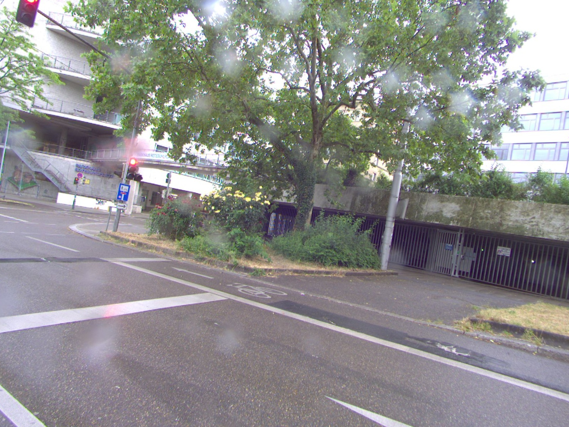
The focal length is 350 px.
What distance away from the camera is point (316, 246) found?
12.8 metres

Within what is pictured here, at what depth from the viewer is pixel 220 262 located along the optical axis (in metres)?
10.3

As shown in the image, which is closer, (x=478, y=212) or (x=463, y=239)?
(x=478, y=212)

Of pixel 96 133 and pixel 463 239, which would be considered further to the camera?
pixel 96 133

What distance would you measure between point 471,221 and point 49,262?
17.0 m

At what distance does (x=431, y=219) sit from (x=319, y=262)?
28.7ft

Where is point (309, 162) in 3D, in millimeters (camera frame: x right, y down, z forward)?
(1193, -2295, 16322)

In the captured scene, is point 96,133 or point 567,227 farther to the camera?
point 96,133

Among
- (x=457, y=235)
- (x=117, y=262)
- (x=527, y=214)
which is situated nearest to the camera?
(x=117, y=262)

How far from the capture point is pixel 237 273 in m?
9.44

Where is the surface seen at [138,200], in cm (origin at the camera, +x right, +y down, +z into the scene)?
(-1665, -137, 4121)

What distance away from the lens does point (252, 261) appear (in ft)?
36.5

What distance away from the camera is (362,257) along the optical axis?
13654 millimetres

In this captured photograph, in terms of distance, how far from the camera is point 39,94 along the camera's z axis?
31.7 meters

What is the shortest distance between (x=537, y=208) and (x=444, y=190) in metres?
4.31

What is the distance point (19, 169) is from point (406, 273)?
41.6 meters

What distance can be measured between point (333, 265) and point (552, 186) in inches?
450

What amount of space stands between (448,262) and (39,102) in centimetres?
4173

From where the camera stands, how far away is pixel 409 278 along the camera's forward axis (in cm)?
1416

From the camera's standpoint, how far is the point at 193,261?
10701 millimetres

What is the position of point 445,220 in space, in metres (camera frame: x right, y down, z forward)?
(8.38, 0.33, 17.77)

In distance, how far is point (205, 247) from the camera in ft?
35.7

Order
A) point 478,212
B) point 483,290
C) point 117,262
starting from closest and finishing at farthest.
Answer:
point 117,262 → point 483,290 → point 478,212
